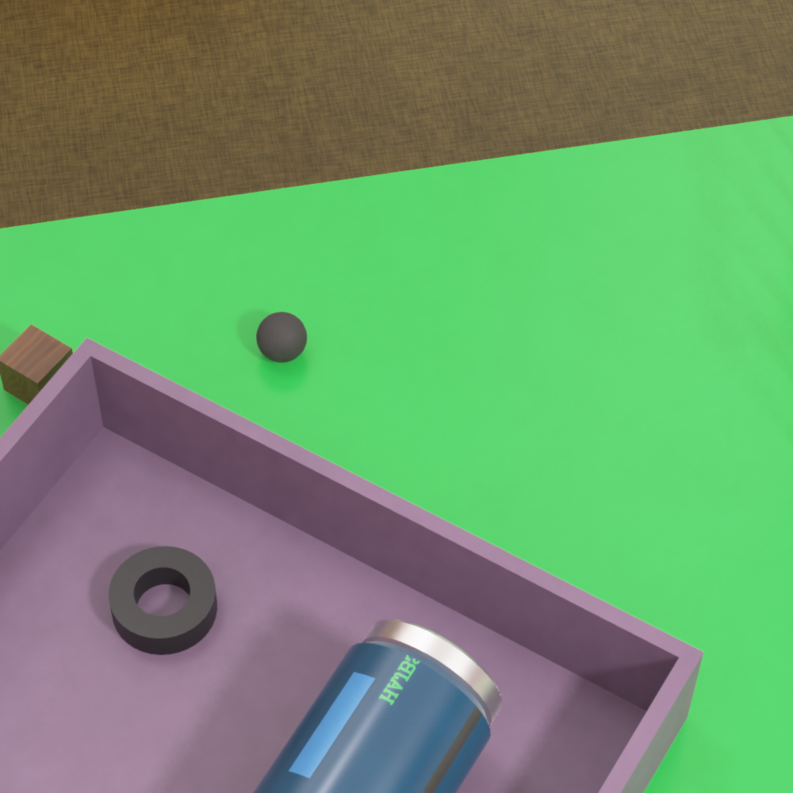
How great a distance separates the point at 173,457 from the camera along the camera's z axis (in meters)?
1.299

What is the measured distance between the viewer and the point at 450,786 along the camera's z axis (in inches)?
43.50

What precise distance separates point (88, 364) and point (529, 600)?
29.2 centimetres

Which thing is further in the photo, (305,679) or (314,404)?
(314,404)

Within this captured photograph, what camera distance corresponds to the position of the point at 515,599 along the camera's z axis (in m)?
1.199

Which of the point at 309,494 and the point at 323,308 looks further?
the point at 323,308

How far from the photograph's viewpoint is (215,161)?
2.577m

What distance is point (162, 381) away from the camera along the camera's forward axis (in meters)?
1.251

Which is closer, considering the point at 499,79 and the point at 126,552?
the point at 126,552

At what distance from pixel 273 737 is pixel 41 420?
224mm

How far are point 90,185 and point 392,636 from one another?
4.985 feet

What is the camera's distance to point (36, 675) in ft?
4.007

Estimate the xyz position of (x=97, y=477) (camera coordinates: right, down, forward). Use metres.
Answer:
(-0.178, 0.048, 1.299)

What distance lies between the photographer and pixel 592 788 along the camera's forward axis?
1.184m

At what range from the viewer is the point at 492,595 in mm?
1211

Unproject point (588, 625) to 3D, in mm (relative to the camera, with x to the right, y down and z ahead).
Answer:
(104, 123, 1176)

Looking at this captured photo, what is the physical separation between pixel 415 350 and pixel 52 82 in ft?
4.611

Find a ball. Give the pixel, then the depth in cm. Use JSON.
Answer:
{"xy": [281, 337], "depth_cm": 132.9}
